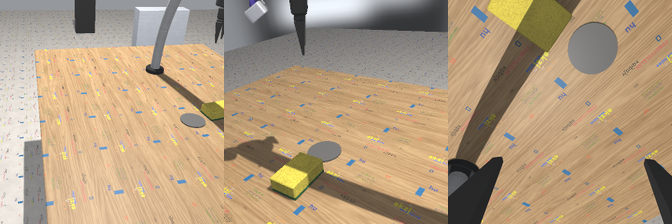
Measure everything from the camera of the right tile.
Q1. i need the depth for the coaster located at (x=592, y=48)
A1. 0.346 m

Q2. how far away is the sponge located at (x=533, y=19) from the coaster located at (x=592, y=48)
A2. 0.116 m

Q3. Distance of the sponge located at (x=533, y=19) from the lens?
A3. 0.294 m

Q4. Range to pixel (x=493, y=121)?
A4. 0.433 m

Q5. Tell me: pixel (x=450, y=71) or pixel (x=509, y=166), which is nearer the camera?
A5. pixel (x=450, y=71)

